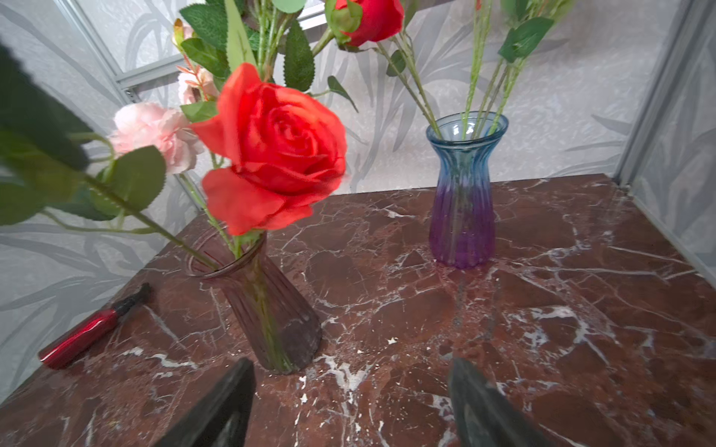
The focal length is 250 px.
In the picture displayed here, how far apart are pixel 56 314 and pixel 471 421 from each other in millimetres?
914

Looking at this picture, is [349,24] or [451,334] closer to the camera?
[349,24]

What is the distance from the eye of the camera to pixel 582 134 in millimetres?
522

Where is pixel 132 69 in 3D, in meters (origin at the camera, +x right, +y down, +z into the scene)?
(-0.592, -0.404, 0.692)

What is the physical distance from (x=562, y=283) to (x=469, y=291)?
13.2 cm

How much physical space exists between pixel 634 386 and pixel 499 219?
291 millimetres

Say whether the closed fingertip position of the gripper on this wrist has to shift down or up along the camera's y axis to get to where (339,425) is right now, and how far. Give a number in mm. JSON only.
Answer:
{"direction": "down", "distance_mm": 183}

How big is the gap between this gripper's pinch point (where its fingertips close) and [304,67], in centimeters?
20.2

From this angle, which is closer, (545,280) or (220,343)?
(545,280)

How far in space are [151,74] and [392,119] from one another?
25.35 inches

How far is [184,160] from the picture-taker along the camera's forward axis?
0.247 metres

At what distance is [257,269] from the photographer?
0.284 meters

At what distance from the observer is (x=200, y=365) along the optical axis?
0.424 metres

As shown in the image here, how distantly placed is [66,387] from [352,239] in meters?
0.589

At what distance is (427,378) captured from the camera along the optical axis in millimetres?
329

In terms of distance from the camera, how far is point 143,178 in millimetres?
138

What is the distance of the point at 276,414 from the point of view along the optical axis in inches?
13.36

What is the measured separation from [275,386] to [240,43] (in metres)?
0.391

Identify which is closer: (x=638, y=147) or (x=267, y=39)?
(x=267, y=39)

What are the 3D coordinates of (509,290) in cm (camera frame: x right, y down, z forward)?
(24.9, 9.5, 39.0)

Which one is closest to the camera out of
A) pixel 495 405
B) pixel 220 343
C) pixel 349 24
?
pixel 495 405

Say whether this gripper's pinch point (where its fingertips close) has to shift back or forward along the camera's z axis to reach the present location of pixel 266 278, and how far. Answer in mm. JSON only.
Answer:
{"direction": "forward", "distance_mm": 209}

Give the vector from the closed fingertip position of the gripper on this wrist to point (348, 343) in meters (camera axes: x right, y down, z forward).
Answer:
(0.002, 0.121, 0.295)

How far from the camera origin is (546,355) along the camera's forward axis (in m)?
0.316

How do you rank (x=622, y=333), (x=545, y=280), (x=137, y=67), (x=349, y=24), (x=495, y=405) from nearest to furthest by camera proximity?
(x=495, y=405)
(x=349, y=24)
(x=622, y=333)
(x=545, y=280)
(x=137, y=67)

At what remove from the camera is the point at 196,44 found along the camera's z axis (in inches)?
10.41

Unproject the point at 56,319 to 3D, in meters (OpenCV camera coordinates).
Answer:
(-0.699, 0.209, 0.602)
